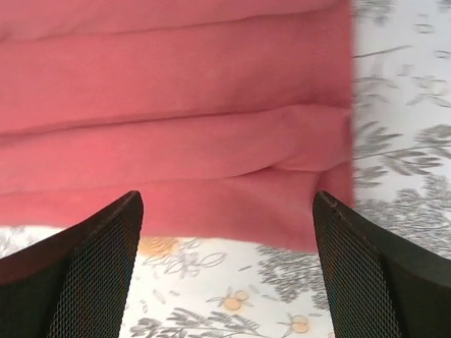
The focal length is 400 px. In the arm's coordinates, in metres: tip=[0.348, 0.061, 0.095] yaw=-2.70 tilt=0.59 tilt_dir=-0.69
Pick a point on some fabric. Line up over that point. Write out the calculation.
Fabric: at (220, 120)
Going straight down, the gripper lands at: (269, 135)
Error right in the picture: about -0.028 m
Error up in the picture: about 0.007 m
Picture right, in the arm's axes = (cos(yaw), sin(yaw)) = (cos(-2.70), sin(-2.70)) = (-0.904, -0.427)
Picture up, in the arm's axes = (-sin(yaw), cos(yaw)) = (0.427, -0.904)
Move = error right * picture right + error up * picture up = -0.028 * (-0.904, -0.427) + 0.007 * (0.427, -0.904) = (0.028, 0.006) m
New position = tip + move = (0.348, 0.061) + (0.028, 0.006) = (0.376, 0.067) m
Distance to move = sqrt(0.028^2 + 0.006^2) = 0.029 m
Lined up to begin with (within 0.02 m)? 0.029 >= 0.02, so no
